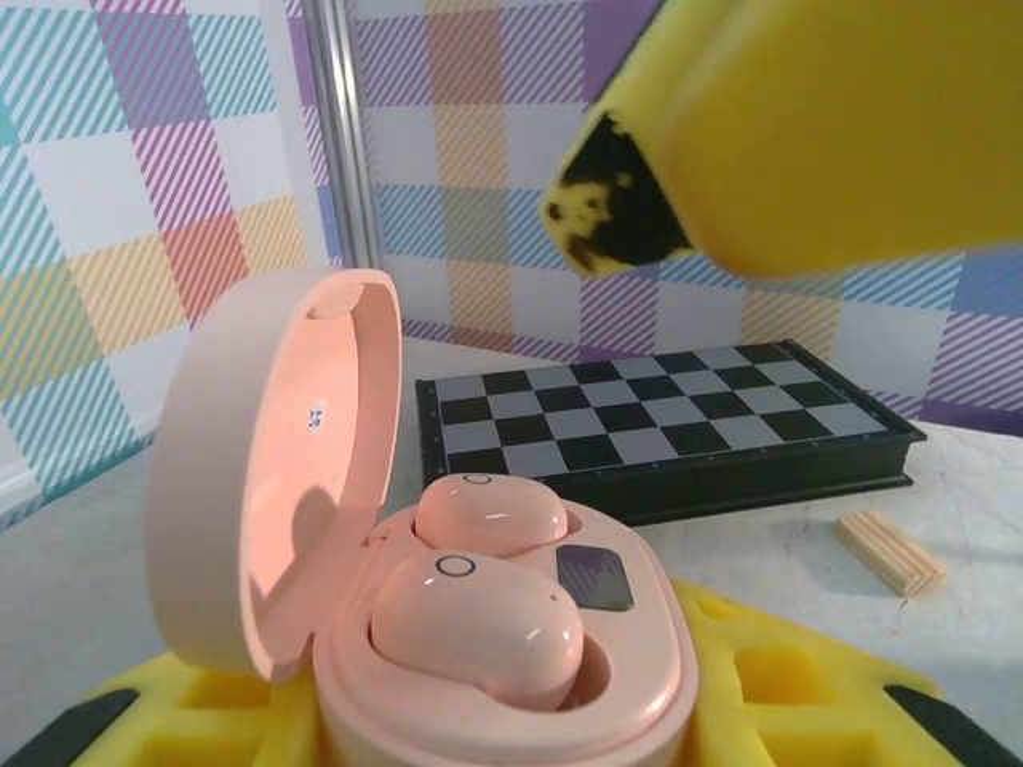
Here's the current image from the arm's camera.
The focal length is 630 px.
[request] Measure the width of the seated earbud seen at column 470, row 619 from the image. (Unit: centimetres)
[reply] 1.2 centimetres
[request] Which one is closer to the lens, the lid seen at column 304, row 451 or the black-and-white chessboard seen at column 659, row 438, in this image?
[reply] the lid
